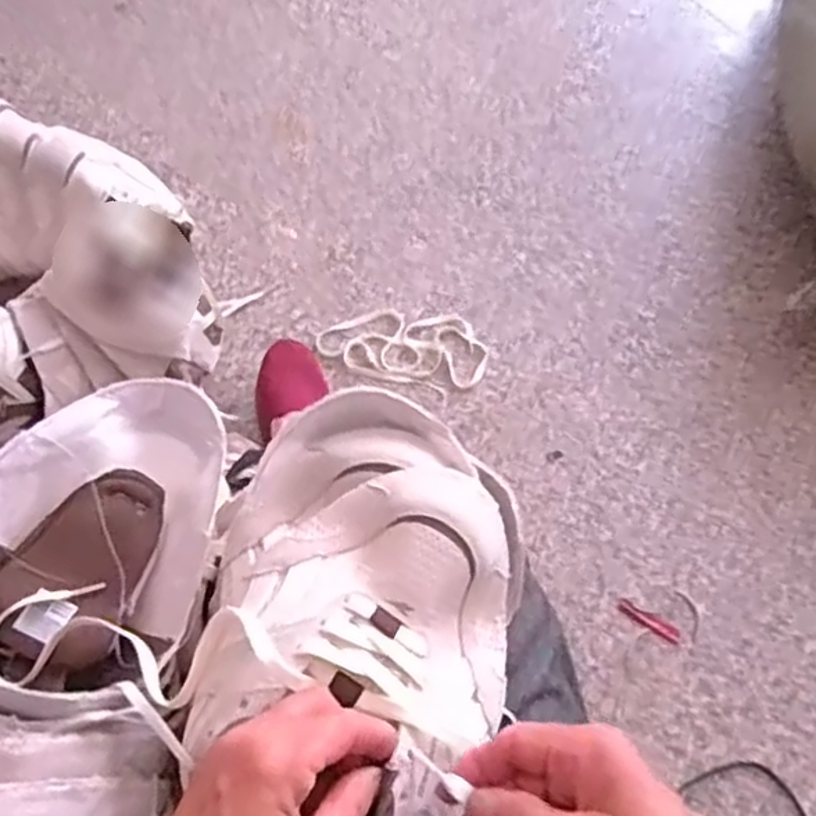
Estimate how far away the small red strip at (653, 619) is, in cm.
88.9
